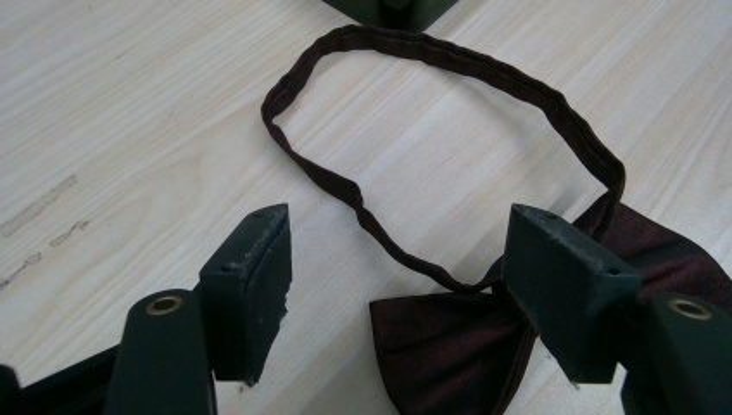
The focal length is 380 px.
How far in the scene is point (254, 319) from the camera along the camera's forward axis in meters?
0.072

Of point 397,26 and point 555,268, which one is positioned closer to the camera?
point 555,268

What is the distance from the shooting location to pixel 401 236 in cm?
15.7

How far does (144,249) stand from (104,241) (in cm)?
2.0

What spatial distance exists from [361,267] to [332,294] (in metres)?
0.016

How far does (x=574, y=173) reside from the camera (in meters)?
0.164

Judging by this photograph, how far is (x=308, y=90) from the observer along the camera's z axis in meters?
0.191

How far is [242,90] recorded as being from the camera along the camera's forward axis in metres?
0.195

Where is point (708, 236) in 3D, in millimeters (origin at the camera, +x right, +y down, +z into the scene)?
(138, 12, 149)

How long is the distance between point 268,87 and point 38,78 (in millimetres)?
133

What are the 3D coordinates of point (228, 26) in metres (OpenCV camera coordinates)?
(-0.079, -0.104, 0.215)

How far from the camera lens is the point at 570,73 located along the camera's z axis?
0.612 feet

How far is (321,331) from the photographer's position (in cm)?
14.3

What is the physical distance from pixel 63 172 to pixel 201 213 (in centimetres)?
7.8

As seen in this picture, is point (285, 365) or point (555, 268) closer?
point (555, 268)

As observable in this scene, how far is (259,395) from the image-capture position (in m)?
0.135

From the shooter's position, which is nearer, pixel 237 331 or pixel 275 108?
pixel 237 331
